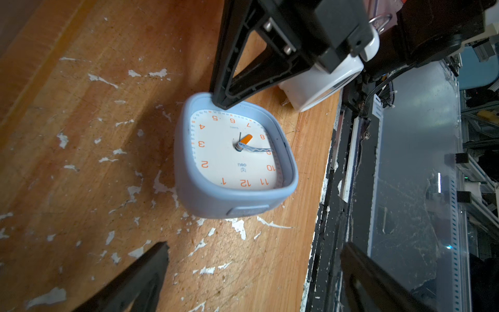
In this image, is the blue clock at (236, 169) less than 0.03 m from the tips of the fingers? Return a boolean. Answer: false
